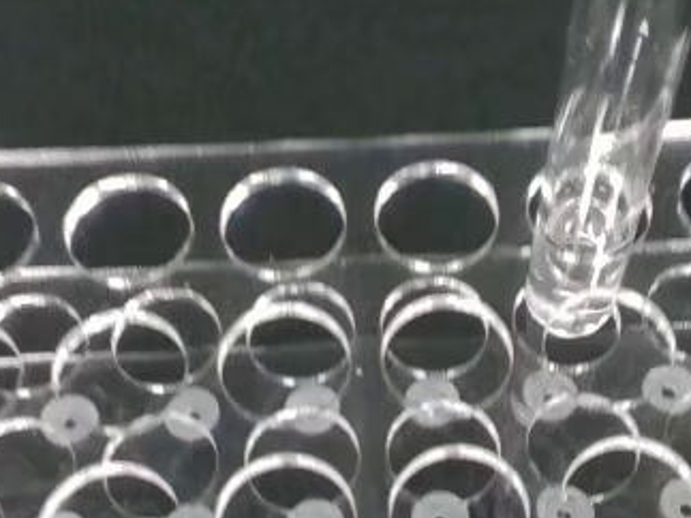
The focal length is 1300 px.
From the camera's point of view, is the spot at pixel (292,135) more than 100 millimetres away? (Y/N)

Y

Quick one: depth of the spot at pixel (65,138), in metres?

about 0.307 metres

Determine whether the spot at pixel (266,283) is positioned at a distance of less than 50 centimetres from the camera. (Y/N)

Y

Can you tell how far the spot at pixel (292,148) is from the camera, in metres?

about 0.209 metres

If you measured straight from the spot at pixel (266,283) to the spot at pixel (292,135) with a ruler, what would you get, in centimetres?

about 10.1 centimetres

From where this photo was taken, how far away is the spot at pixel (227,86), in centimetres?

about 31.4 centimetres

